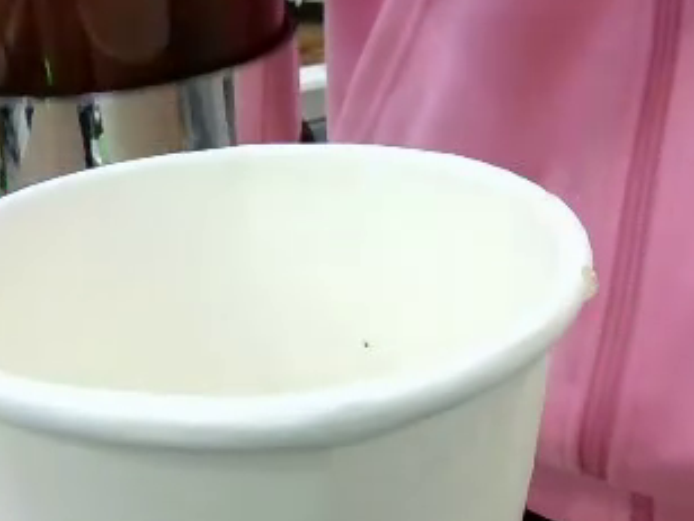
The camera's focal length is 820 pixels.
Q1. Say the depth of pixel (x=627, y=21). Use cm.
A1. 22 cm

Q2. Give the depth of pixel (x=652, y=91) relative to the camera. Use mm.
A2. 222 mm

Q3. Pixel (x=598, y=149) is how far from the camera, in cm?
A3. 24 cm

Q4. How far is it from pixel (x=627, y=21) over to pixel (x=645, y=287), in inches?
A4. 3 in

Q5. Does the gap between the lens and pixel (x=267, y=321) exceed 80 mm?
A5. Yep

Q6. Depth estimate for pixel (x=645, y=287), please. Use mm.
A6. 229 mm

